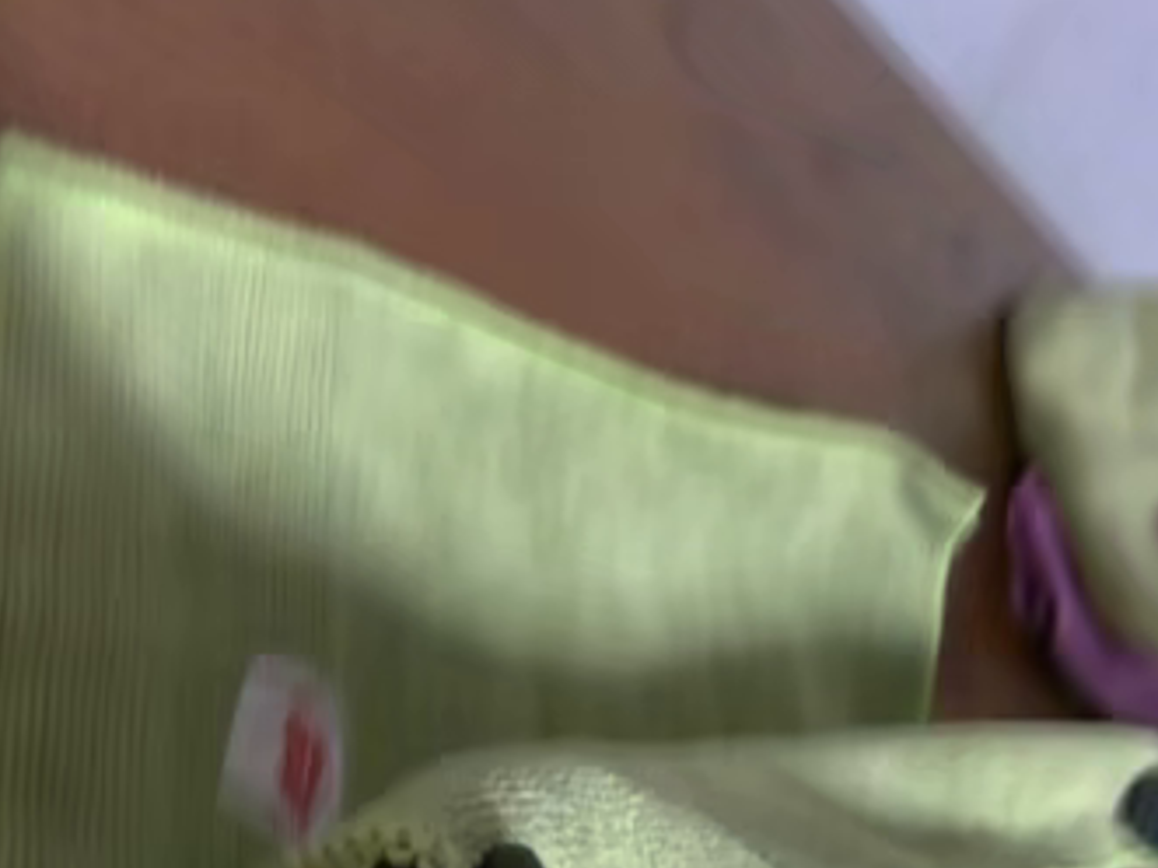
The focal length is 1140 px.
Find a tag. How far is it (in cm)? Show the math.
Position in the image: (281, 757)
Opposite edges: (273, 835), (301, 665)
Apparent size = sqrt((301 - 273)^2 + (835 - 665)^2) = 172 px
Real size ≈ 3.0 cm
Distance from the camera = focal length * real size / apparent size = 1140 * 3.0 / 172 = 19.9 cm
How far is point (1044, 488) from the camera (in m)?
0.517
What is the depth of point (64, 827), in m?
0.171
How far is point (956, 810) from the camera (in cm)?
27.0
